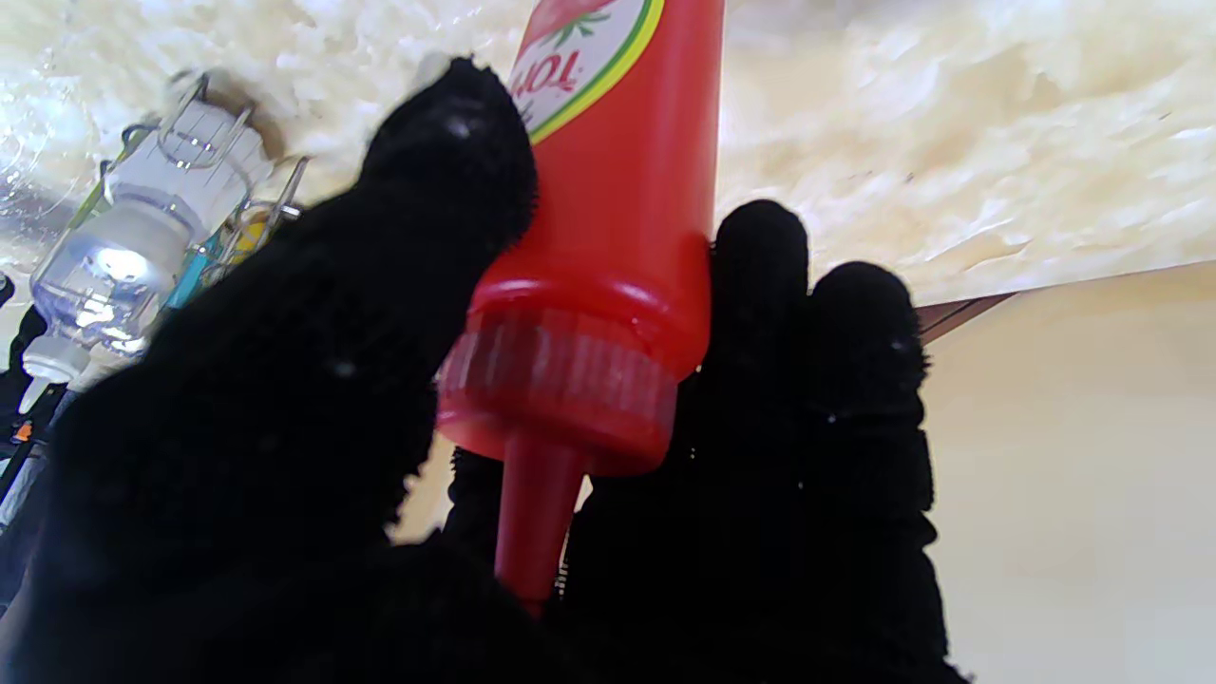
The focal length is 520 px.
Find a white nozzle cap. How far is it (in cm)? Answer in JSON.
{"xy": [57, 357], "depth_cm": 22.4}
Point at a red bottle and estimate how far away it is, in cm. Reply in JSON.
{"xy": [580, 348], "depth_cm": 8.9}
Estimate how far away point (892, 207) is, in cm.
26.0
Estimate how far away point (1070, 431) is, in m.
0.278
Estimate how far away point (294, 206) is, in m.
0.308
